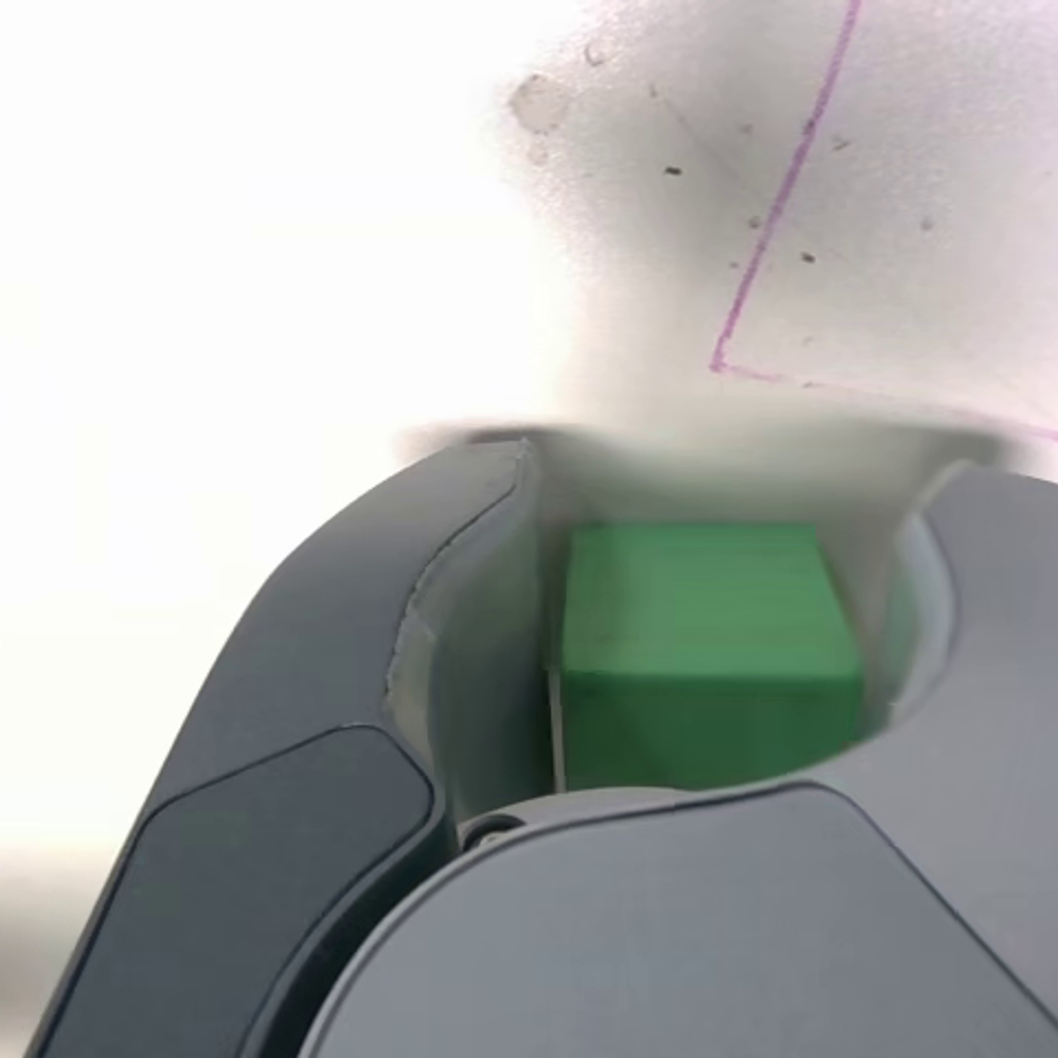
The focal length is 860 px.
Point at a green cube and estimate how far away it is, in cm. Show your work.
Pixel: (713, 662)
Edges: (563, 656), (858, 656)
Span in the image = 858 − 563 = 295 px
Actual span ≈ 3.9 cm
Depth = focal length × actual span / span in the image = 860 × 3.9 / 295 = 11.4 cm
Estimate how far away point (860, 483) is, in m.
0.139
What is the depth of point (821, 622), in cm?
11.9
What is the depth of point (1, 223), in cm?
13.0
